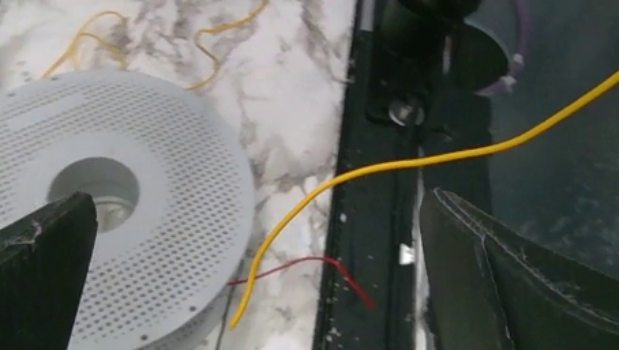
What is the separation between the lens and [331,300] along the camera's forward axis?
16.65 inches

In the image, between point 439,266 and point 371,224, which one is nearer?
point 439,266

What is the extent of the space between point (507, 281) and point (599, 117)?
0.53 metres

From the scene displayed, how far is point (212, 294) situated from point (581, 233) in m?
0.31

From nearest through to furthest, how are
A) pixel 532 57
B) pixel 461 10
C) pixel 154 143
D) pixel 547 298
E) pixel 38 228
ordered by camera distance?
pixel 547 298
pixel 38 228
pixel 154 143
pixel 461 10
pixel 532 57

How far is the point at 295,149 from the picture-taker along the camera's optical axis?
0.48 metres

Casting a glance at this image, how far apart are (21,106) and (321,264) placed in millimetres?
234

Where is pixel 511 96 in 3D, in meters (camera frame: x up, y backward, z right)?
(0.075, -0.554, 0.189)

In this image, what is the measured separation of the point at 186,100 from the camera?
408 mm

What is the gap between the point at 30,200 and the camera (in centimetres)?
35.0

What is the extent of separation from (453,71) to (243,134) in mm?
214

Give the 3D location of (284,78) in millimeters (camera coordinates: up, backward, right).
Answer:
(87, -520, -23)

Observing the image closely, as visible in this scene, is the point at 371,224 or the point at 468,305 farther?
the point at 371,224

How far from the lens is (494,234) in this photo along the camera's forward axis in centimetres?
11.3

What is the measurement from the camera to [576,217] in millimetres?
494

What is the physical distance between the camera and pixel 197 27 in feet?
1.75

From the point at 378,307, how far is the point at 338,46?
0.25 metres

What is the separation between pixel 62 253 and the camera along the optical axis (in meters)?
0.12

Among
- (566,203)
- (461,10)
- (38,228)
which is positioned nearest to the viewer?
(38,228)

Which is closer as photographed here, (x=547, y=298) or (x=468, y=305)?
(x=547, y=298)

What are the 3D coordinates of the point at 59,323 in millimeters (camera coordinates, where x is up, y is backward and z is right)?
(-31, -123, -52)

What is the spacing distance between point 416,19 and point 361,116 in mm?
95

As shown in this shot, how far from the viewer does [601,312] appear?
7.7 centimetres
